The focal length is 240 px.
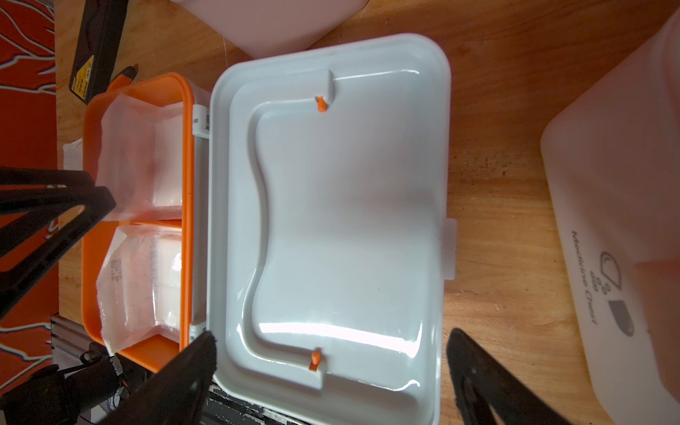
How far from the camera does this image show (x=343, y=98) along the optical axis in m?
0.167

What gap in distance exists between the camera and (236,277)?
187mm

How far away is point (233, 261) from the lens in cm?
18.8

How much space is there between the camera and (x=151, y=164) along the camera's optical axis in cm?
22.1

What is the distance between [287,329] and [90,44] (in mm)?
626

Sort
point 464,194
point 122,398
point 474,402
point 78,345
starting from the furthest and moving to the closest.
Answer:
point 78,345
point 122,398
point 464,194
point 474,402

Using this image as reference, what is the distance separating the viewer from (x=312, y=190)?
17.5 cm

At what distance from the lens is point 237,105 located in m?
0.185

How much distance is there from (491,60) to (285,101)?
0.179 metres

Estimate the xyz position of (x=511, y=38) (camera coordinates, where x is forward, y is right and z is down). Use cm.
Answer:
(19.8, 14.9, -13.1)

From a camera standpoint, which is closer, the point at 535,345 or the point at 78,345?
the point at 535,345

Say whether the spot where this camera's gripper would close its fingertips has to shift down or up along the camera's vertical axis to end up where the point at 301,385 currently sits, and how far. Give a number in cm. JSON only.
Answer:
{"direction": "down", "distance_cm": 6.6}

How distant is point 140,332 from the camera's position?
211 mm

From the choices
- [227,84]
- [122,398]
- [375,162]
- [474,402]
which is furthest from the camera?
[122,398]

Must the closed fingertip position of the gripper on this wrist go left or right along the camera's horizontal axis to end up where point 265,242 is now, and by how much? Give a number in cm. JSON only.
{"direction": "left", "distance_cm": 5.3}

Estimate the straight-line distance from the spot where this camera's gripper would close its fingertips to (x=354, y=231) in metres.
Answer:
0.080

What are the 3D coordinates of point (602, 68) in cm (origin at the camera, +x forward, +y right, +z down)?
(17.5, 19.9, -9.5)

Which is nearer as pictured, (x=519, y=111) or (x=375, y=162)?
(x=375, y=162)

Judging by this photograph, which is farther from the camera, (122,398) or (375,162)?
(122,398)

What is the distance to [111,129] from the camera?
0.198 meters

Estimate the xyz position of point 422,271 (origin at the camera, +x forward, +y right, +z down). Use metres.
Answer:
(0.146, 0.055, 0.037)

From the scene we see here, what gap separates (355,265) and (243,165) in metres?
0.111

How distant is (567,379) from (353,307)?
17.9 cm

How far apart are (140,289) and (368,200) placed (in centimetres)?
21.4

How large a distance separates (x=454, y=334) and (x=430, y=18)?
25.4 centimetres

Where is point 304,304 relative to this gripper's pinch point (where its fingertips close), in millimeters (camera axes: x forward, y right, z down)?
(81, -22, 16)

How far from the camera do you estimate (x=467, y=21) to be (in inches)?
8.33
